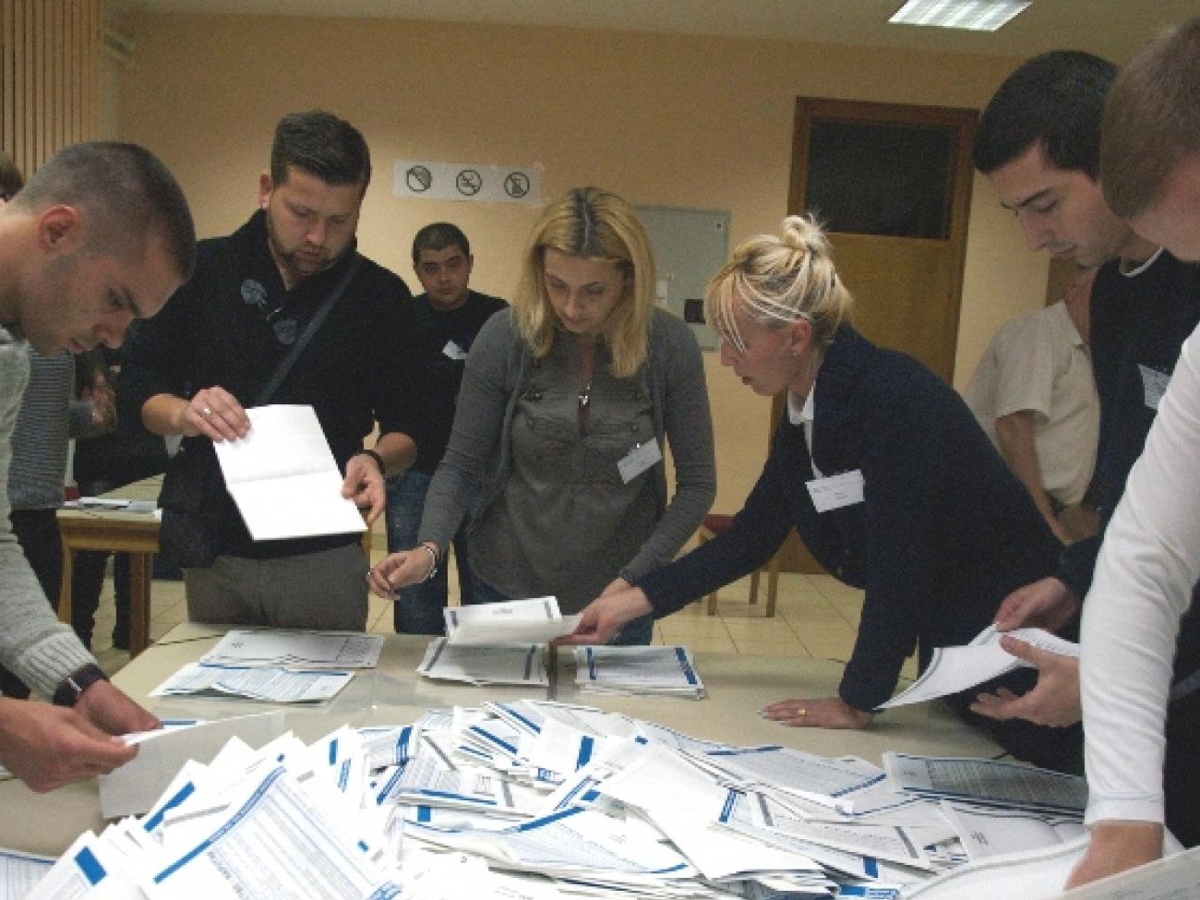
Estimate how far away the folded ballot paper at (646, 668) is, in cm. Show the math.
Endpoints: (575, 670), (700, 678)
Physical size ≈ 23.3 cm
Apparent size = √((700 - 575)² + (678 - 670)²) = 125 px
Focal length ≈ 1200 px
Distance from the camera = focal length × physical size / apparent size = 1200 × 23.3 / 125 = 223.7 cm
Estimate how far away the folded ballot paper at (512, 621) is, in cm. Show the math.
Endpoints: (446, 631), (580, 618)
Physical size ≈ 23.9 cm
Apparent size = √((580 - 446)² + (631 - 618)²) = 135 px
Distance from the camera = focal length × physical size / apparent size = 1200 × 23.9 / 135 = 212.4 cm
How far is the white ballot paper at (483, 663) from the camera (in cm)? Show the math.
Endpoints: (420, 663), (547, 673)
Physical size ≈ 23.6 cm
Apparent size = √((547 - 420)² + (673 - 663)²) = 127 px
Distance from the camera = focal length × physical size / apparent size = 1200 × 23.6 / 127 = 223.0 cm
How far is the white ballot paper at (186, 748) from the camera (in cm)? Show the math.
Endpoints: (101, 815), (281, 712)
Physical size ≈ 25.3 cm
Apparent size = √((281 - 101)² + (815 - 712)²) = 207 px
Distance from the camera = focal length × physical size / apparent size = 1200 × 25.3 / 207 = 146.7 cm
